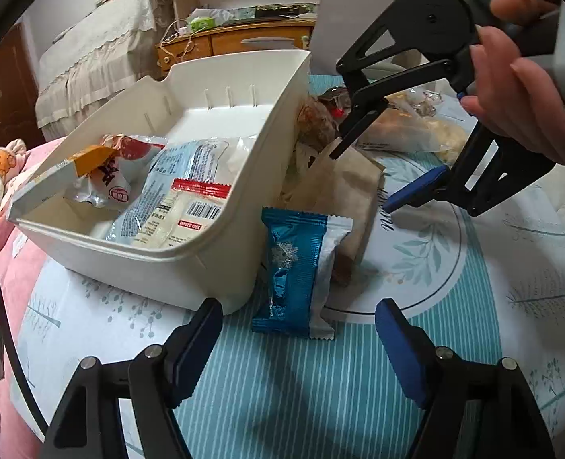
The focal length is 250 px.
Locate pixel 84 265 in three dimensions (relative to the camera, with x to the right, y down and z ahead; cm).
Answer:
(-13.7, 2.3, 12.9)

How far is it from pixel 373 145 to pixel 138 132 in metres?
0.317

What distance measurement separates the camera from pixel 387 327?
93mm

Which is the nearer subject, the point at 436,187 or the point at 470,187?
the point at 436,187

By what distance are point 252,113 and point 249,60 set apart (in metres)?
0.082

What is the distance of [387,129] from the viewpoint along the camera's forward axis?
22.8 cm

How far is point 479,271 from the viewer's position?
0.155 m

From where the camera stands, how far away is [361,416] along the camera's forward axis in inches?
4.19

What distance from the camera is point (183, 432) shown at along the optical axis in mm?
103

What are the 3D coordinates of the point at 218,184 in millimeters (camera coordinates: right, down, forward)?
(-45, -32, 171)

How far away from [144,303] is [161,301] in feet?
0.094

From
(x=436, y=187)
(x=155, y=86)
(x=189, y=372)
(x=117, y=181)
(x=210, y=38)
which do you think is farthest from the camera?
(x=210, y=38)

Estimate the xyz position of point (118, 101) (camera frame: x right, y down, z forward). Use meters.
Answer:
(-0.222, -0.173, 0.246)

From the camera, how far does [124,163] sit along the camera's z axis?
20.6 cm

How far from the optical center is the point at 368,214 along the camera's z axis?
18.5 centimetres

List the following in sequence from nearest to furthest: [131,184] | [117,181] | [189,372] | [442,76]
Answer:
[189,372], [442,76], [117,181], [131,184]

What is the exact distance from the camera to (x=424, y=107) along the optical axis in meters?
0.281

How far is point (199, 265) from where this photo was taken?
0.089 m

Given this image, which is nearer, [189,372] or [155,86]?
[189,372]

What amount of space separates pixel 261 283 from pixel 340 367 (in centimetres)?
7.5

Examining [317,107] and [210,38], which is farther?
[210,38]

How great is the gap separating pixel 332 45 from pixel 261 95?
2.231 ft

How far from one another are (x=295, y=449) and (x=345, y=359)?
0.063 meters
